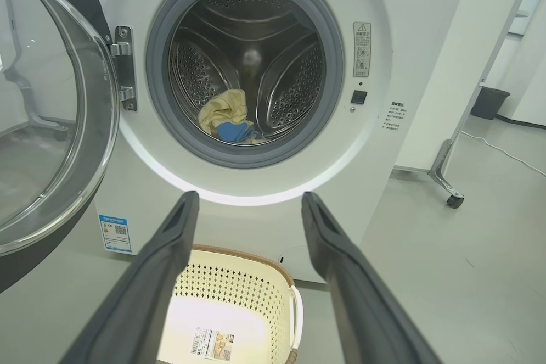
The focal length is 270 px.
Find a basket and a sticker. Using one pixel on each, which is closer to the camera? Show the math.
Basket: at (235, 298), depth ≈ 56.2 cm
Sticker: at (361, 27), depth ≈ 38.8 cm
Compare the depths: 38.8 < 56.2
Closer to the camera: sticker
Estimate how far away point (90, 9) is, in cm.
33.5
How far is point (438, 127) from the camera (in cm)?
110.9
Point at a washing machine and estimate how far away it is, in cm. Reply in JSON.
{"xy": [59, 85], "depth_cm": 30.3}
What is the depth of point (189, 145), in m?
0.50
